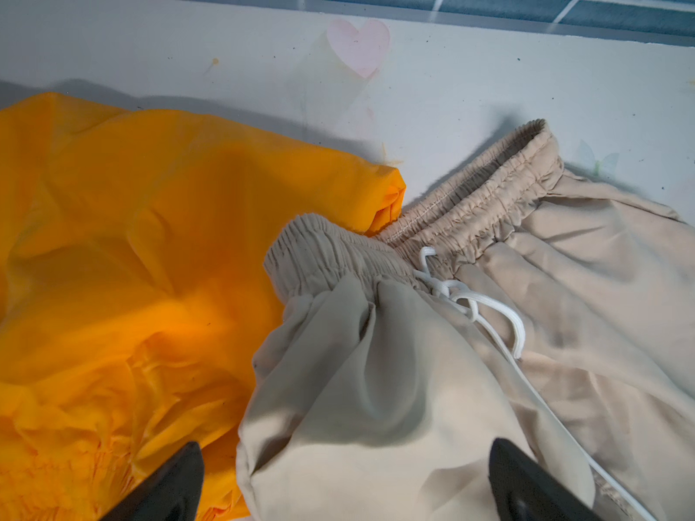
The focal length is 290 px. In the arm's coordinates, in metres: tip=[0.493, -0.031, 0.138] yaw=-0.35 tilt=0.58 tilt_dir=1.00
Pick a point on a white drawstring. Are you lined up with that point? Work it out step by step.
White drawstring: pixel (441, 286)
Spot straight below the gripper: (318, 372)
Error right in the picture ≈ 0.081 m
Error up in the picture ≈ 0.058 m
Picture right, in the arm's axes = (cos(yaw), sin(yaw)) = (cos(-0.35), sin(-0.35)) = (0.939, -0.343)
Picture up, in the arm's axes = (-sin(yaw), cos(yaw)) = (0.343, 0.939)
Move = error right × picture right + error up × picture up = 0.081 × (0.939, -0.343) + 0.058 × (0.343, 0.939) = (0.096, 0.027) m
Target = tip + move = (0.493, -0.031) + (0.096, 0.027) = (0.589, -0.004) m
Length of the move = √(0.096² + 0.027²) = 0.100 m
Lined up (within 0.02 m)? 0.100 ≥ 0.02, so no
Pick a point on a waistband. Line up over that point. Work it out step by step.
Waistband: pixel (473, 210)
Spot straight below the gripper: (318, 372)
Error right in the picture ≈ 0.120 m
Error up in the picture ≈ 0.116 m
Picture right, in the arm's axes = (cos(yaw), sin(yaw)) = (cos(-0.35), sin(-0.35)) = (0.939, -0.343)
Picture up, in the arm's axes = (-sin(yaw), cos(yaw)) = (0.343, 0.939)
Move = error right × picture right + error up × picture up = 0.120 × (0.939, -0.343) + 0.116 × (0.343, 0.939) = (0.152, 0.068) m
Target = tip + move = (0.493, -0.031) + (0.152, 0.068) = (0.645, 0.037) m
Length of the move = √(0.152² + 0.068²) = 0.167 m
Lined up before moving (within 0.02 m)? 0.167 ≥ 0.02, so no
